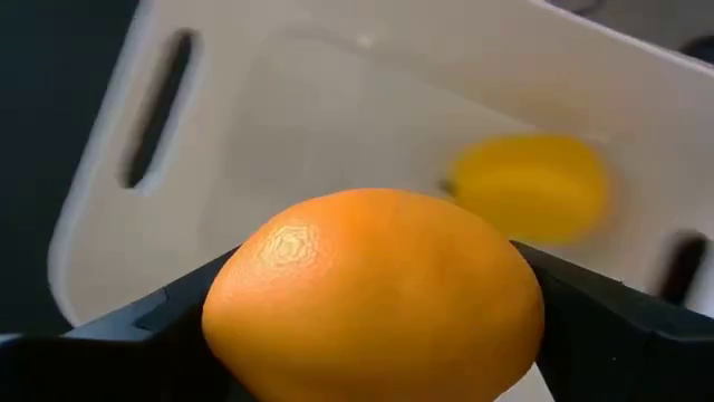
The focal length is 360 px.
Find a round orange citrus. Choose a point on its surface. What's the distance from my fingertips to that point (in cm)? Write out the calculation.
Where the fingertips would meet: pixel (392, 263), depth ≈ 10.9 cm
Round orange citrus: pixel (374, 296), depth ≈ 6.4 cm
Forward = object depth − fingertip depth = 6.4 − 10.9 = -4.5 cm
Right of the fingertips ≈ -0.7 cm
Down from the fingertips ≈ -0.2 cm
Straight-line distance = √(forward² + right² + down²) = √((-4.5)² + (-0.7)² + (-0.2)²) = 4.6 cm
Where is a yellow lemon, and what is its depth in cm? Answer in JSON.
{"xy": [531, 187], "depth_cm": 15.5}
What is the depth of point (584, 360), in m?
0.074
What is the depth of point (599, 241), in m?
0.157
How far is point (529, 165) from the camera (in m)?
0.155
